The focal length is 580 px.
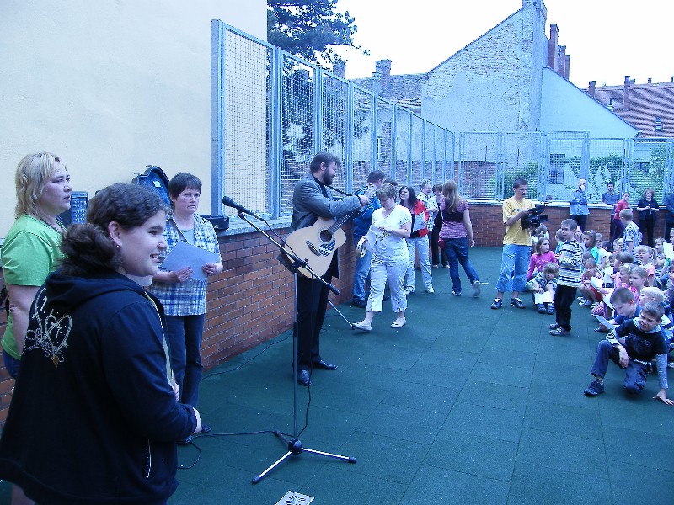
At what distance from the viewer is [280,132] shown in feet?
22.1

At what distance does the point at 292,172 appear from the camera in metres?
7.07

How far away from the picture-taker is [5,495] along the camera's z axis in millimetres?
3459

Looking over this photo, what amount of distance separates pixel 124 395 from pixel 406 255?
584cm

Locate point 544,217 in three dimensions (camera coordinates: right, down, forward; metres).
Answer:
(3.13, -0.53, 8.81)

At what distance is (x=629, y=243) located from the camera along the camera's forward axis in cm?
1186

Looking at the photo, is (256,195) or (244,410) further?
(256,195)

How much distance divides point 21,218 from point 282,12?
901 inches

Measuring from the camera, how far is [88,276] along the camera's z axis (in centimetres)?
179

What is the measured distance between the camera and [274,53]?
21.4 feet

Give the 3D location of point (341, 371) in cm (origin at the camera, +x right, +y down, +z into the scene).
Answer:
(5, 117, 575)

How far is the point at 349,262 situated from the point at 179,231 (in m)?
5.25

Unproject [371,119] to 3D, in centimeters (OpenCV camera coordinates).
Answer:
(59, -224, 980)

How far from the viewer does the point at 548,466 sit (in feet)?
12.8

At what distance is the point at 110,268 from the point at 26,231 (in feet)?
3.89

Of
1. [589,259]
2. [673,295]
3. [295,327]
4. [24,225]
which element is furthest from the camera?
[589,259]

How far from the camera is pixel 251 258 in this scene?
6.25m

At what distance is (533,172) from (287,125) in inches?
471

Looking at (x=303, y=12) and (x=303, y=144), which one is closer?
(x=303, y=144)

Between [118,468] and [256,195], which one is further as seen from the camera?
[256,195]

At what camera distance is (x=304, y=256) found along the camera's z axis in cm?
533

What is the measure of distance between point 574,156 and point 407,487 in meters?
15.2

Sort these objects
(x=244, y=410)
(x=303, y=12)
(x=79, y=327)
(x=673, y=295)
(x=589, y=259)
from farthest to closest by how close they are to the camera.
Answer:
(x=303, y=12)
(x=589, y=259)
(x=673, y=295)
(x=244, y=410)
(x=79, y=327)
